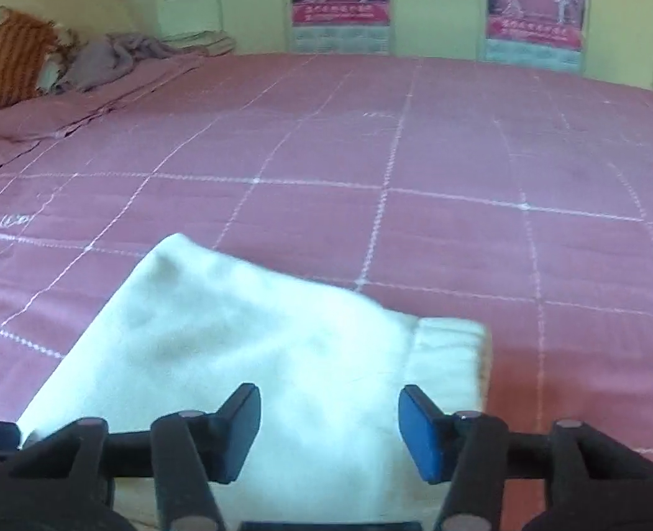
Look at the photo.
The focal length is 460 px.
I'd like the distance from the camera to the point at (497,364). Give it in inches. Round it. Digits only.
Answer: 12
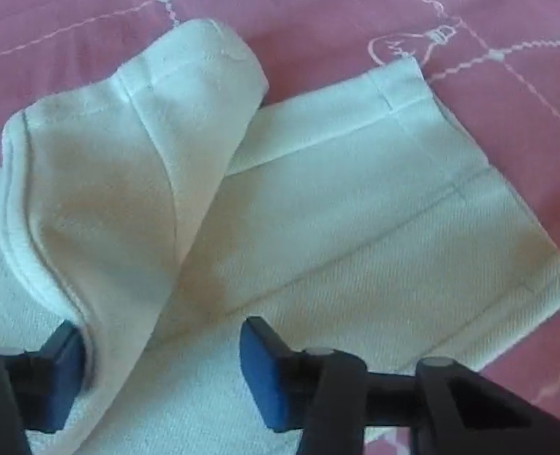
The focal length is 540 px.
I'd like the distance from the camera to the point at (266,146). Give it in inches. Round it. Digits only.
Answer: 8
